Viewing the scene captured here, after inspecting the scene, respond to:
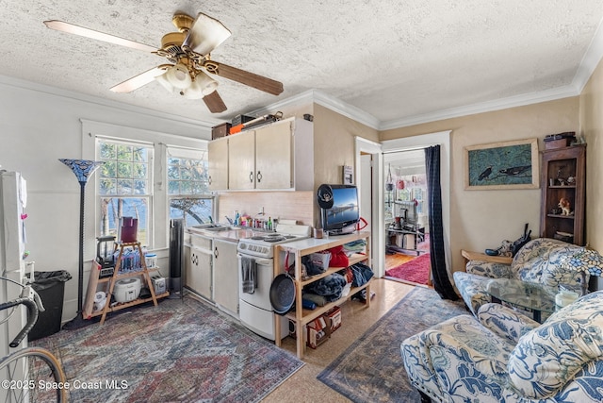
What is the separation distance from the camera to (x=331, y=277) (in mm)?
2541

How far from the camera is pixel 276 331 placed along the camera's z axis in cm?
229

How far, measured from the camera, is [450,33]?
183 cm

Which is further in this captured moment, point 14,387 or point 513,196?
point 513,196

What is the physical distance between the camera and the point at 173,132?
3.70 metres

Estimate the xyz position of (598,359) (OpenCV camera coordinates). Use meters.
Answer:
(0.97, 0.51, 0.81)

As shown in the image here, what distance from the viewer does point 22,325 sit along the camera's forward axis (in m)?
1.47

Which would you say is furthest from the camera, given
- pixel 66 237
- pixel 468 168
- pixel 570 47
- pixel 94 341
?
pixel 468 168

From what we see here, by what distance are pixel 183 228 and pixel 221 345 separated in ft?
6.11

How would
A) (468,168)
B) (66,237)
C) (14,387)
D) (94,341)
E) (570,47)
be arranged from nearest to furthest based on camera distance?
(14,387) → (570,47) → (94,341) → (66,237) → (468,168)

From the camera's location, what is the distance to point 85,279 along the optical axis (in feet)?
9.76

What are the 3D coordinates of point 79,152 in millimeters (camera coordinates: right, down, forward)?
(-2605, -575, 2924)

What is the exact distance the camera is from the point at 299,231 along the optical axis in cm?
293

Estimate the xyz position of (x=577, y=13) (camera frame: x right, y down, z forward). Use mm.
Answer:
(1795, -1221, 1622)

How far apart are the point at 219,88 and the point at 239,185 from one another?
118cm

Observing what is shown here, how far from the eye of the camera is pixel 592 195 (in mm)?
2270

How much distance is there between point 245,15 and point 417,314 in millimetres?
3305

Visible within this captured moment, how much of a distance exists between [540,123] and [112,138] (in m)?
5.17

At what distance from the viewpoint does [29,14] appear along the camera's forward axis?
1.64 meters

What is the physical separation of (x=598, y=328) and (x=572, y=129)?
3004 millimetres

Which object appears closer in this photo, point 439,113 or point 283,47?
point 283,47

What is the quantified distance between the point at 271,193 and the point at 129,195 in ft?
6.24

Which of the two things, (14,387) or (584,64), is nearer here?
(14,387)
